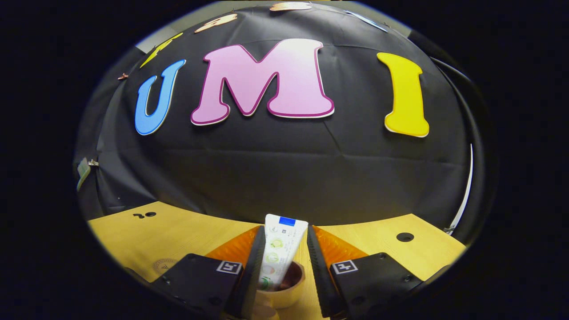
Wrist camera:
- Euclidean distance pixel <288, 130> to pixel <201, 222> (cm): 42.5
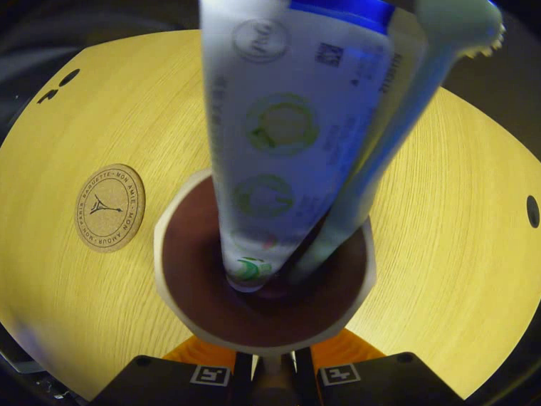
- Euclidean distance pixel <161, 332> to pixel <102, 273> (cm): 8.2
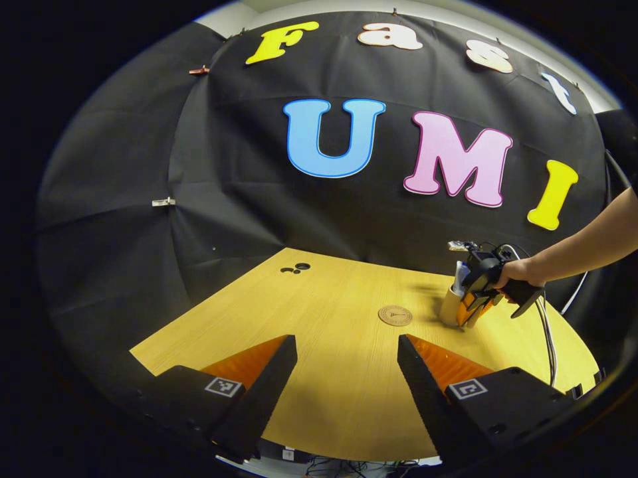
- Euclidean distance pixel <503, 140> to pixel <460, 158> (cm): 20.1
